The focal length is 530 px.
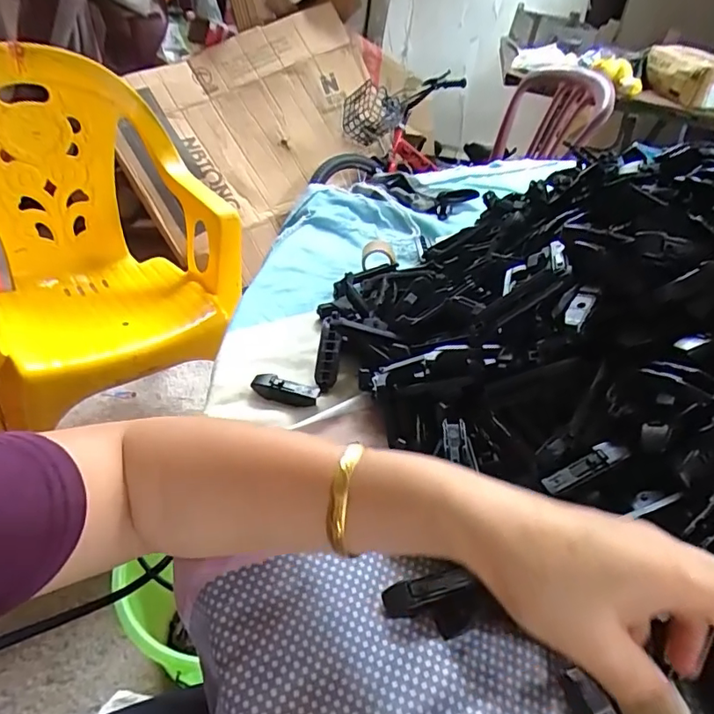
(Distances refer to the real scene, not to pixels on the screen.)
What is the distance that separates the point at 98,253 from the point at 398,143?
1408 millimetres

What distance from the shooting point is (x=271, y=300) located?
0.522 metres

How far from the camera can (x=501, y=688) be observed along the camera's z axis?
0.883 ft

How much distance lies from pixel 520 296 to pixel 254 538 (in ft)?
0.757

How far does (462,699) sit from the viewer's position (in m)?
0.263

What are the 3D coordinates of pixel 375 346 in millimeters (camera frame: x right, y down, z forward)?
(15, -9, 424)

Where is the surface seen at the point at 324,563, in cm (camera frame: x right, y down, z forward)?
(-1.9, 12.0, 30.8)

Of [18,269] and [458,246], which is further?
[18,269]

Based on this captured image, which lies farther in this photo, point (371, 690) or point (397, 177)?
point (397, 177)

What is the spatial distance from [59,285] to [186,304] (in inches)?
12.62

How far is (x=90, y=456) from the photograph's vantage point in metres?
0.290

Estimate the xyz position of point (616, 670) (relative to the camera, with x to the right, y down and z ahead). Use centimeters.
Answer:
(9.5, 11.4, 19.3)

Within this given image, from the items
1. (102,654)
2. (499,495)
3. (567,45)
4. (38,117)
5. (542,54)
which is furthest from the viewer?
(567,45)

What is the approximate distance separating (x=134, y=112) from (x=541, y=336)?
4.256 feet

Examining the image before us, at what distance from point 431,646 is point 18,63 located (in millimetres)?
1489

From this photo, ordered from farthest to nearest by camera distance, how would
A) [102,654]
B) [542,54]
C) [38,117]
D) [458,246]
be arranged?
[542,54] > [38,117] > [102,654] > [458,246]

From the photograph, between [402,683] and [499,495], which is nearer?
[499,495]

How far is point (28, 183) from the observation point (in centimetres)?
124.8

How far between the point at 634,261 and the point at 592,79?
4.740ft

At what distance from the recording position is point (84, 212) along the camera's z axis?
1.315 m

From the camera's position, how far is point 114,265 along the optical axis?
136.8 centimetres

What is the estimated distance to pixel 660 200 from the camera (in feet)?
1.264

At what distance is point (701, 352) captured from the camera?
0.313 meters
